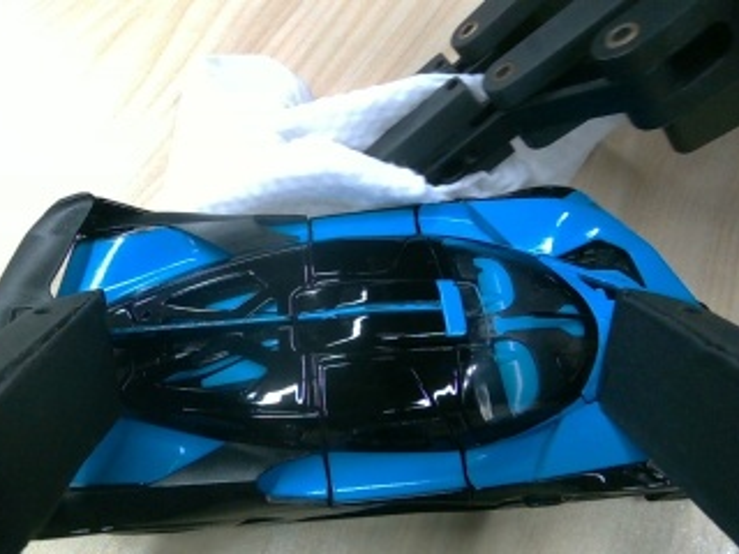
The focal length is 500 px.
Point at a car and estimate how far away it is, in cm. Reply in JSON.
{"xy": [359, 352], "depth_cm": 9.2}
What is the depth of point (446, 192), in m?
0.117
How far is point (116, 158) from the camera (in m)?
0.162
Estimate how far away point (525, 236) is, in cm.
9.4
